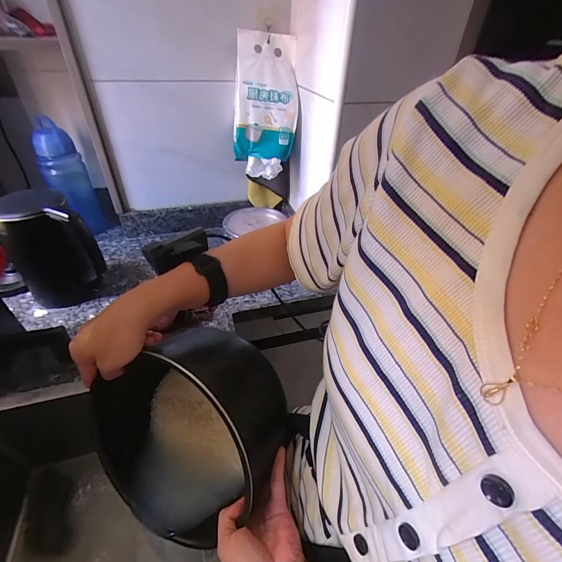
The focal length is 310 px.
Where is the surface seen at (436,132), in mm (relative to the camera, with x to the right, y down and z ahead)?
(88, -84, 176)

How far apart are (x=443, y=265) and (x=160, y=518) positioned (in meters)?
0.435

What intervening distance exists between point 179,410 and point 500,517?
1.354 ft

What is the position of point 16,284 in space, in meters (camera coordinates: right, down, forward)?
(-0.609, 0.009, 0.716)

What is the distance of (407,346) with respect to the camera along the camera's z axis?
0.182 m

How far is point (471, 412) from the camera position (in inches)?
5.92

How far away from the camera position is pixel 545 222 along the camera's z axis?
0.136 meters

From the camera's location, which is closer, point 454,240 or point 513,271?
point 513,271

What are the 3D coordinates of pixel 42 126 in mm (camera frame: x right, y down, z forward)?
(-588, -381, 768)

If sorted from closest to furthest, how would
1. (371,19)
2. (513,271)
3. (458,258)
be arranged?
(513,271) → (458,258) → (371,19)

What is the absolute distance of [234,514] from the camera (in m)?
0.318

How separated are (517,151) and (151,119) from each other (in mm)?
864

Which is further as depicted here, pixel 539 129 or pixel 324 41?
pixel 324 41

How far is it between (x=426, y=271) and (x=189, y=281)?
0.240 meters

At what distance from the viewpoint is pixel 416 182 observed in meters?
0.182

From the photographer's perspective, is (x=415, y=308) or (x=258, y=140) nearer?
(x=415, y=308)

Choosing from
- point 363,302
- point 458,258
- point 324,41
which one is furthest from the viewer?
point 324,41

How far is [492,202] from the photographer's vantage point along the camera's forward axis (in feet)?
0.504

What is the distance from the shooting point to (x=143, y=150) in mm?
851

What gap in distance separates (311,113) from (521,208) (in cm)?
69.0

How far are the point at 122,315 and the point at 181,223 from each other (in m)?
0.677

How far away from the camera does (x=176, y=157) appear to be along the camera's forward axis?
2.905ft

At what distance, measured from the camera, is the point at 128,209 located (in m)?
0.870
